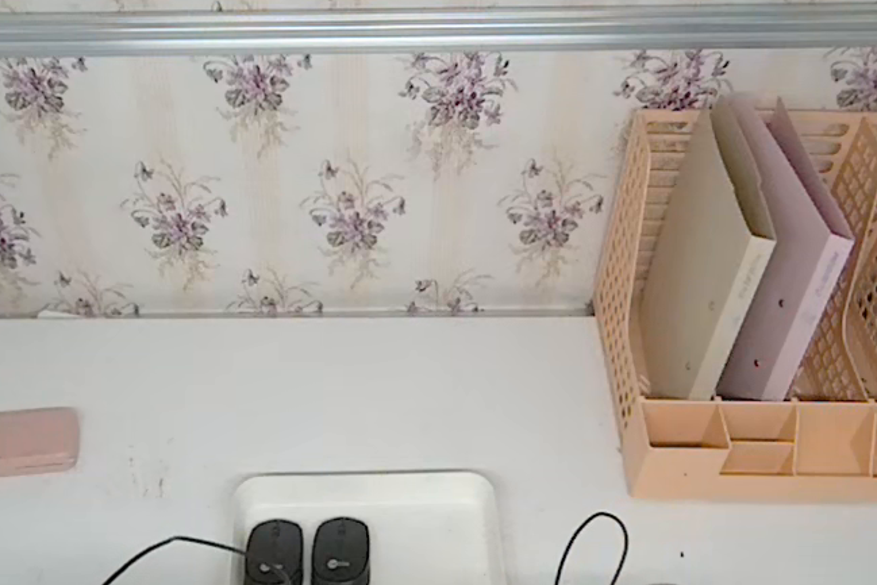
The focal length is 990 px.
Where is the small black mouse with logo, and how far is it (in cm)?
(276, 558), 97.9 cm
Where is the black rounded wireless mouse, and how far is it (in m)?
(339, 557), 0.970 m
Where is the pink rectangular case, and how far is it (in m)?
(47, 441), 1.090 m
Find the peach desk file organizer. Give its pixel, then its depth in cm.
(868, 415), 102.4 cm
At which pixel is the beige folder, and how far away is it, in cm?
(708, 234), 102.5 cm
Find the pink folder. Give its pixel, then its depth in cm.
(814, 241), 89.4 cm
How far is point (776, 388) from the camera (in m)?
1.02
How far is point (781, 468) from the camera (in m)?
1.04
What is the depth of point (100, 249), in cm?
119.6
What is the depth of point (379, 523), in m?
1.03
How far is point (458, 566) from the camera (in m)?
1.00
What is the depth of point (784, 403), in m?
1.03
